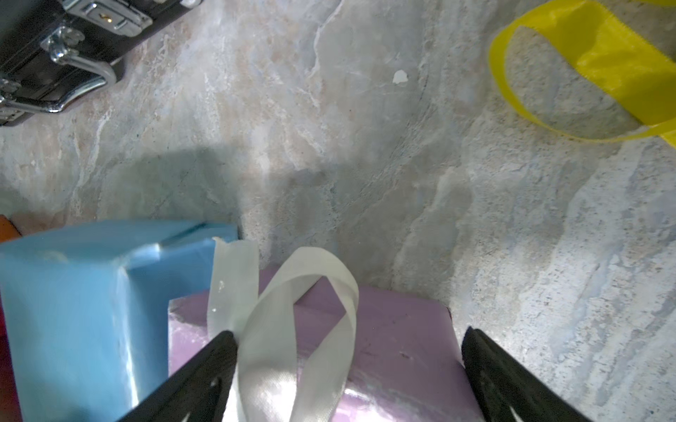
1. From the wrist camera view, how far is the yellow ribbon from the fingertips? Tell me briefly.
17.2 centimeters.
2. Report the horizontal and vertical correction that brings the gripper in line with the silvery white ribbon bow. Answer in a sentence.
Move 2.8 centimeters left and 0.6 centimeters down.
